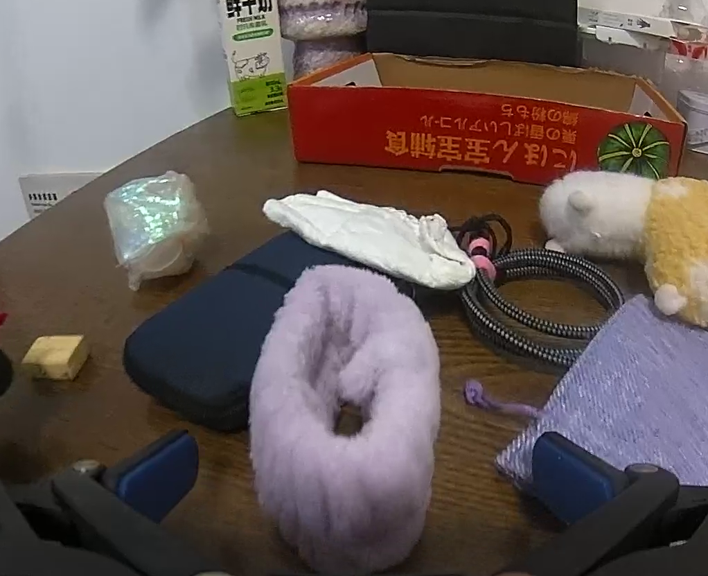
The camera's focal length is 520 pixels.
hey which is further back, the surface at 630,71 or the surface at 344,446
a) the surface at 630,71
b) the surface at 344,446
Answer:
a
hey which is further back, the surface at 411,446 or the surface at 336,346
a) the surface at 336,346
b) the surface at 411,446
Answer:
a
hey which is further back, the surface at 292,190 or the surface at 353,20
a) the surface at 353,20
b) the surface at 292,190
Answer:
a
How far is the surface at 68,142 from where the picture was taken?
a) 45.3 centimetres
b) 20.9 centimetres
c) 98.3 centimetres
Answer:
c
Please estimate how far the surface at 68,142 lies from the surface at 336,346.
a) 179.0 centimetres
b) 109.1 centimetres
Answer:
b
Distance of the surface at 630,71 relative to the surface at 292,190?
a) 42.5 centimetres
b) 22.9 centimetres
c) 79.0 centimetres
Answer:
a
